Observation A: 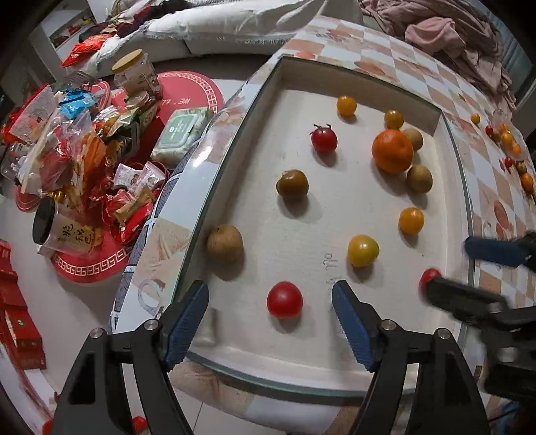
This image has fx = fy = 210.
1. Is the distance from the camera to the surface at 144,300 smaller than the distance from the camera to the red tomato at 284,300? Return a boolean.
false
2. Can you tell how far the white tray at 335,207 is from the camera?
15.1 centimeters
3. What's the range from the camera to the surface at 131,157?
34.7 centimeters
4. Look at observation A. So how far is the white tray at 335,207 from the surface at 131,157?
41.8 centimeters
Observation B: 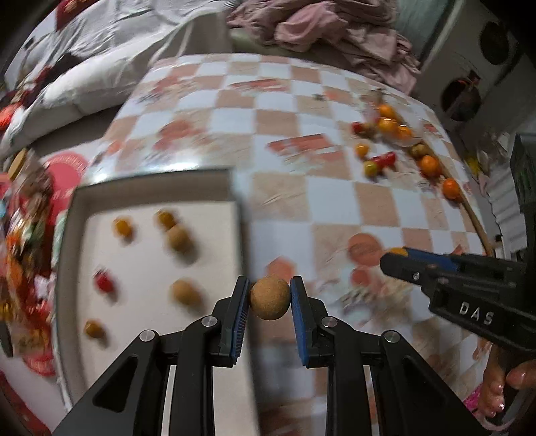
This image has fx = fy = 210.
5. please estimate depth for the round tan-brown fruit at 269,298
10.6 centimeters
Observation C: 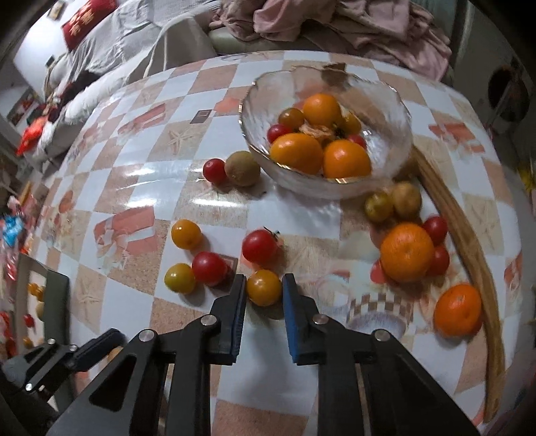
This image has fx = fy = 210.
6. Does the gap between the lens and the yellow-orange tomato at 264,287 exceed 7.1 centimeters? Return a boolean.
true
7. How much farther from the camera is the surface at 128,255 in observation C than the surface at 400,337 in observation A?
9.5 centimeters
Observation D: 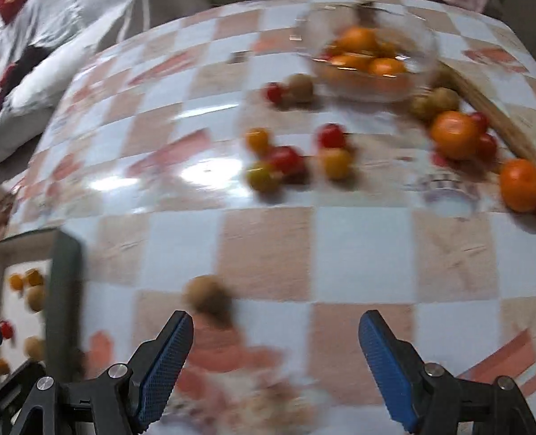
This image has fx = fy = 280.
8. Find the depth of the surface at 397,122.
19.6 centimeters
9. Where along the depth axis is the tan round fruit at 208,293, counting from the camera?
15.7 centimeters
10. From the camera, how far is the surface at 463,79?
19.1 centimeters
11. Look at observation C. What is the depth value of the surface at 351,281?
12.3 centimeters
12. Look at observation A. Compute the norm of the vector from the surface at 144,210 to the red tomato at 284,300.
31.8 centimeters
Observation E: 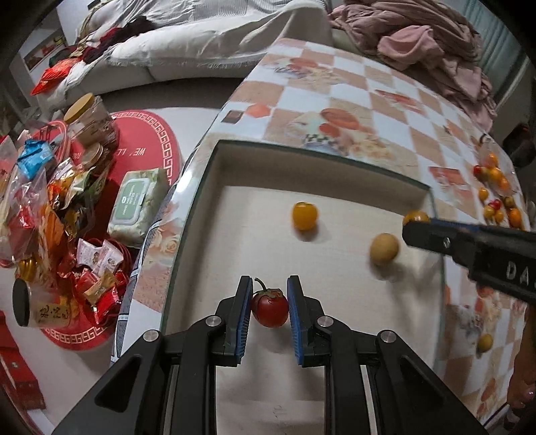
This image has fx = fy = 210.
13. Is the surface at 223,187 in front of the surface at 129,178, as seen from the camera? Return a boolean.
true
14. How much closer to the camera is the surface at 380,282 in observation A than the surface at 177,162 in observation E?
28.9 centimeters
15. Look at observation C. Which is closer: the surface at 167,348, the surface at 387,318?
the surface at 167,348
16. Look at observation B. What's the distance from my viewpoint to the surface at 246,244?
20.6 centimeters
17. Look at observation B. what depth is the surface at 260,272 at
19.8 centimeters
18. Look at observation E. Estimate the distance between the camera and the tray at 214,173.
16.5 centimeters
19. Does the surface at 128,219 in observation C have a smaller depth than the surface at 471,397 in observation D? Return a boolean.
false
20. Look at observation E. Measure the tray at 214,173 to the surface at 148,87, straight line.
160.4 centimeters
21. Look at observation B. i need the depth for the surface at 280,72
34.0 centimeters
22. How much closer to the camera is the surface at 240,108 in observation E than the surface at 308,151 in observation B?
3.7 centimeters
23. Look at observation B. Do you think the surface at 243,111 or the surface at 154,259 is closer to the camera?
the surface at 154,259
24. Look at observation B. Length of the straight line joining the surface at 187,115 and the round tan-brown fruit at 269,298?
29.4 centimeters
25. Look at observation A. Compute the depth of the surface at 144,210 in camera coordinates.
32.0 centimeters
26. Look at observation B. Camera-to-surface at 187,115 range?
26.5 centimeters
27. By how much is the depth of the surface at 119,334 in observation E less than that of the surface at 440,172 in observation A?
3.1 centimeters
